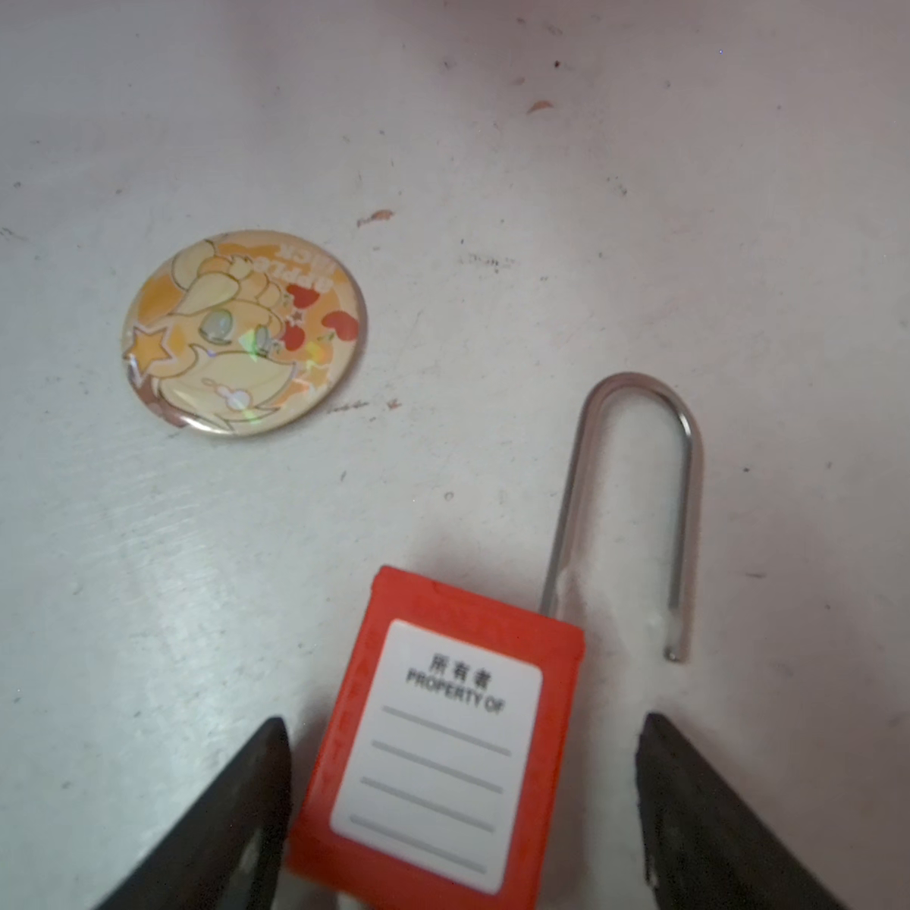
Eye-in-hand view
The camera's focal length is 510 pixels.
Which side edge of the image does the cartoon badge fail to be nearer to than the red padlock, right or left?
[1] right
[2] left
[1] right
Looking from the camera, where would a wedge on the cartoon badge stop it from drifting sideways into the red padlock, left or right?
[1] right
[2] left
[1] right
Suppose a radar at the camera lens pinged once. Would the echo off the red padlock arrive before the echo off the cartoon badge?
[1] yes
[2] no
[1] yes
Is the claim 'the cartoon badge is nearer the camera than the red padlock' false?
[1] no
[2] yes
[2] yes
